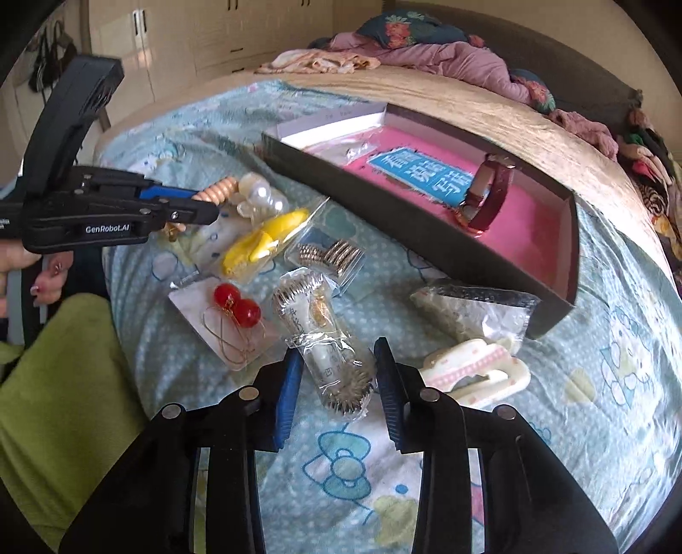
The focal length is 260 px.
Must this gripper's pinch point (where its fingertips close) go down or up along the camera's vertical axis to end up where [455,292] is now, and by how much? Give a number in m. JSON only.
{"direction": "up", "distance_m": 0.029}

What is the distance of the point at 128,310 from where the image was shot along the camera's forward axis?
0.541 ft

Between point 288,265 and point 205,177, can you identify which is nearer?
point 288,265

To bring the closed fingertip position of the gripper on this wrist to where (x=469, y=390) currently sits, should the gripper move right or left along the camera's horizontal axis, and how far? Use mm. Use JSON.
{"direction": "right", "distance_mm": 64}

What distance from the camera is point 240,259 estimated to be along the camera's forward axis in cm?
15.3

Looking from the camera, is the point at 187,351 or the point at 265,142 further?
the point at 265,142

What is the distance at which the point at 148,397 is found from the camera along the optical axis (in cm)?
13.0

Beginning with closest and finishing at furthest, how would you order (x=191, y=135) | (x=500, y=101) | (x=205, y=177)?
1. (x=205, y=177)
2. (x=191, y=135)
3. (x=500, y=101)

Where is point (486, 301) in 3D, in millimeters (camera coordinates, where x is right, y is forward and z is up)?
(83, 130, -12)

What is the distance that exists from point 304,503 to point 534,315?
0.170 metres

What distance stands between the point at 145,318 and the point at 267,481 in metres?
0.143

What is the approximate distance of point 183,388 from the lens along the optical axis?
5.07 inches

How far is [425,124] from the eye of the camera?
31.1cm

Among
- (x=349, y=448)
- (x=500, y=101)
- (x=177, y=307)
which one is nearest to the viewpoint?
(x=349, y=448)

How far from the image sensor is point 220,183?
18.5 centimetres

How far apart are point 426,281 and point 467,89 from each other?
111.6cm

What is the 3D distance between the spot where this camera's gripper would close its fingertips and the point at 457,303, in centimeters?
7.0

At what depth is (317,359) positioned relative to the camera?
0.331ft

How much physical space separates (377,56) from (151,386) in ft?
5.330

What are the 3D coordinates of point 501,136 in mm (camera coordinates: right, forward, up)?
(334, 400, 294)

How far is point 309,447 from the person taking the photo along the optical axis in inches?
4.39

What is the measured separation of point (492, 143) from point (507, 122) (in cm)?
40.5

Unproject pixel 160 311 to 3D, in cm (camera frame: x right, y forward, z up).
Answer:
(-12.9, 15.7, -2.3)

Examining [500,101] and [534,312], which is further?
[500,101]

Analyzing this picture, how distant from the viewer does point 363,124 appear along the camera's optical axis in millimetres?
322

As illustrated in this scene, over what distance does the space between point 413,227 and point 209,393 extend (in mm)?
162

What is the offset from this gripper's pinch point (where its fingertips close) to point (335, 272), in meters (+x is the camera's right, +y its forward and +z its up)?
(-0.003, 0.029, 0.041)
